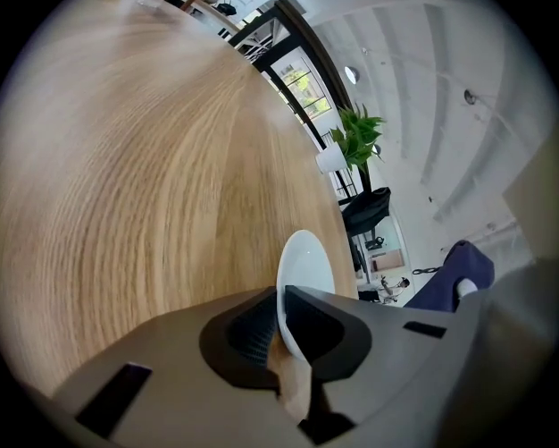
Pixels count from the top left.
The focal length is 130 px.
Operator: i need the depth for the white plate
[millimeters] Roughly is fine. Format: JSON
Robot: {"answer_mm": 155}
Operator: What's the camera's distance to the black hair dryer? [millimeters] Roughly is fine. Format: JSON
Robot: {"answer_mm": null}
